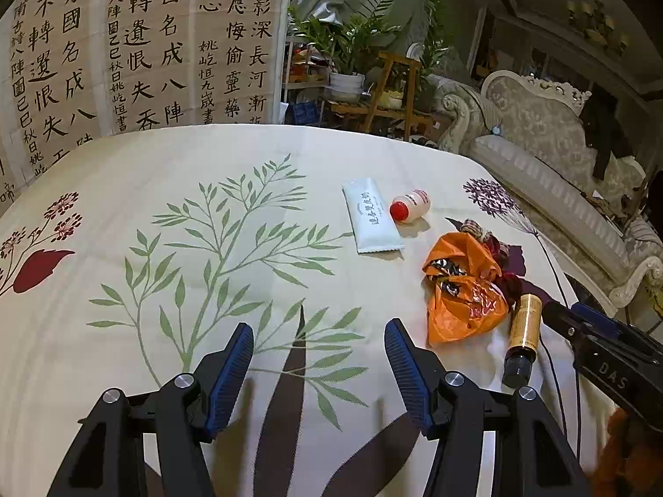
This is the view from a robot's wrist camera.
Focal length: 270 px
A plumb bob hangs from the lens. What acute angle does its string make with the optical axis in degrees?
47 degrees
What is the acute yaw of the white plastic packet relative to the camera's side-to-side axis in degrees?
82 degrees
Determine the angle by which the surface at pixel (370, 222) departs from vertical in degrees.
72 degrees
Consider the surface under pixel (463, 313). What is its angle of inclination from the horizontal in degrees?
45 degrees
